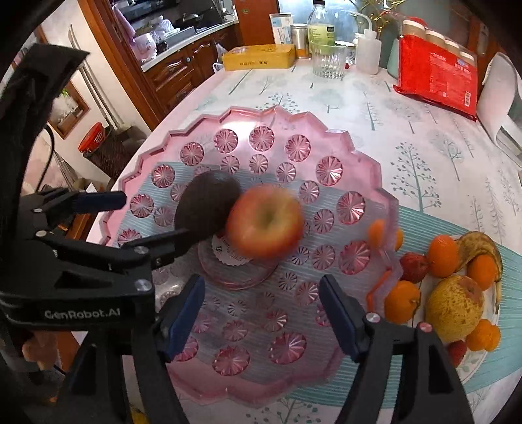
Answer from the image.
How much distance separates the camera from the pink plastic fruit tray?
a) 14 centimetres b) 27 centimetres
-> a) 14 centimetres
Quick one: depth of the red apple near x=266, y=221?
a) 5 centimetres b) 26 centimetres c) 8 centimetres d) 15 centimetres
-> d) 15 centimetres
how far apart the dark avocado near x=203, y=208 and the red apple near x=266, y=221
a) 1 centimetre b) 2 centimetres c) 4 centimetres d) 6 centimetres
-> d) 6 centimetres
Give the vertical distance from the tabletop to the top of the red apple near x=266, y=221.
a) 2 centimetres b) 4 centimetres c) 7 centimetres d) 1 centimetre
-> c) 7 centimetres
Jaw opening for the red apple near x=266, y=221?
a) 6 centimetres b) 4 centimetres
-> a) 6 centimetres
